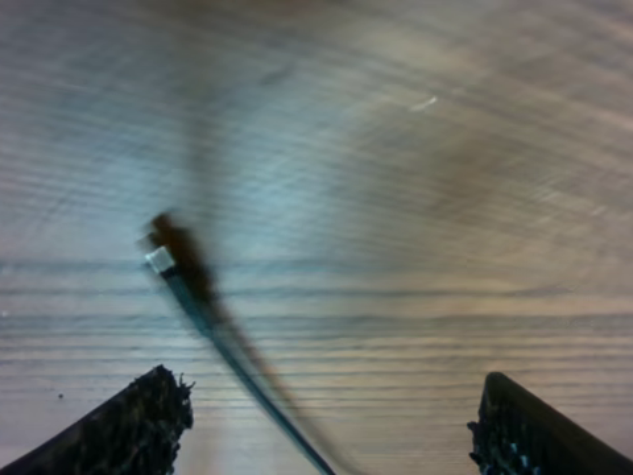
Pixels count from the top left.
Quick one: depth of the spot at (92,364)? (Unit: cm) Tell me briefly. From the lens, the spot at (92,364) is about 13.6 cm away.
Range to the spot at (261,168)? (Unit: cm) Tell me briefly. The spot at (261,168) is at a depth of 9.6 cm.
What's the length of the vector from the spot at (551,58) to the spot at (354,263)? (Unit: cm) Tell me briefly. A string stretched from the spot at (551,58) to the spot at (354,263) would measure 6.7 cm.
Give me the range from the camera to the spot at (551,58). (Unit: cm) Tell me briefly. The spot at (551,58) lies at roughly 8.5 cm from the camera.
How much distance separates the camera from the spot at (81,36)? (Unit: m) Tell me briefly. The estimated depth of the spot at (81,36) from the camera is 0.076 m.
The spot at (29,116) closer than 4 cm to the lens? no
